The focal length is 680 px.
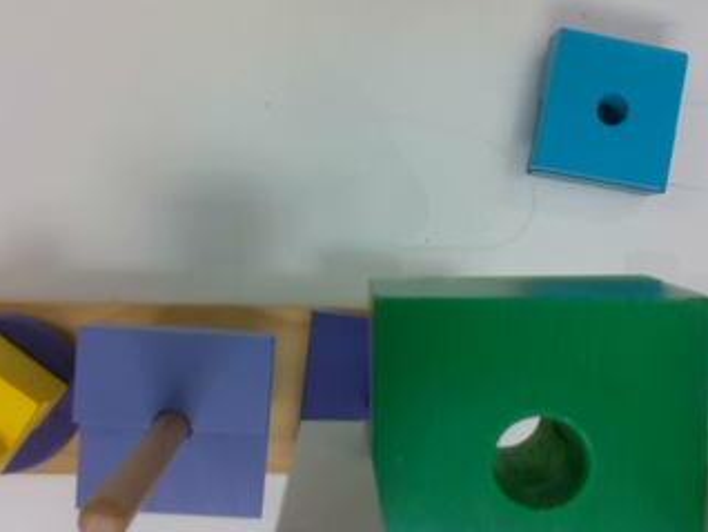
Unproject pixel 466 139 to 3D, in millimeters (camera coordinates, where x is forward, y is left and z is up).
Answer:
(372, -61, 69)

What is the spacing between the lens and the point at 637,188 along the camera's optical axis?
359mm

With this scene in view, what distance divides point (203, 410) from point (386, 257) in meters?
0.137

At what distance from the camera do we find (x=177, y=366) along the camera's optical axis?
0.911ft

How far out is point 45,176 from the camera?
36.0 cm

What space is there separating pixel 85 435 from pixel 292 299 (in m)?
0.127

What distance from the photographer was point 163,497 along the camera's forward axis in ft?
0.942

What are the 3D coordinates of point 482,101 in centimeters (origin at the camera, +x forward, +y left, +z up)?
(37.2, -7.0, 9.0)

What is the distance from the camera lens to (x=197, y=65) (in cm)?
36.3

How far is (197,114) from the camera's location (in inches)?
14.32

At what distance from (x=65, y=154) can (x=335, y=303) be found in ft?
0.530

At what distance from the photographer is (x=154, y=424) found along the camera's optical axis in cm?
26.1

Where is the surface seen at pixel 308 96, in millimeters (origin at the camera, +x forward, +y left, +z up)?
(367, 24, 91)

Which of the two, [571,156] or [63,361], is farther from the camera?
[571,156]

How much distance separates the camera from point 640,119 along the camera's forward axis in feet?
1.154

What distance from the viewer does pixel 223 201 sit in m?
0.366

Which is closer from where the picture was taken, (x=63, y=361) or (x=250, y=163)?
(x=63, y=361)

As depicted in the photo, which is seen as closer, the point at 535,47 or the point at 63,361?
the point at 63,361

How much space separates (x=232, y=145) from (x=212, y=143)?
0.011 metres

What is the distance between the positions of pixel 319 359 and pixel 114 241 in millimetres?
127

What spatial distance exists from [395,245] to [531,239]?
7.5 centimetres
